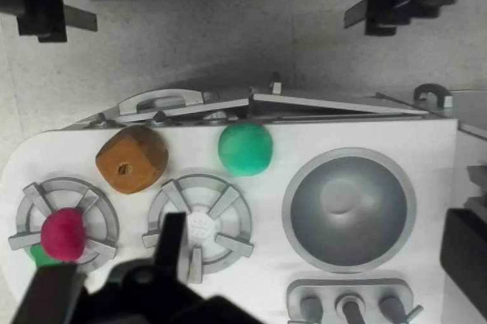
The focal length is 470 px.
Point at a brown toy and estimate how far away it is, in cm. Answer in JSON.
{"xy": [132, 157], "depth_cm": 52.4}
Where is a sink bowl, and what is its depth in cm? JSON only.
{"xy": [348, 205], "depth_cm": 59.6}
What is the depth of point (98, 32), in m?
0.977
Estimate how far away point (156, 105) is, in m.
0.692
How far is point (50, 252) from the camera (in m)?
0.552
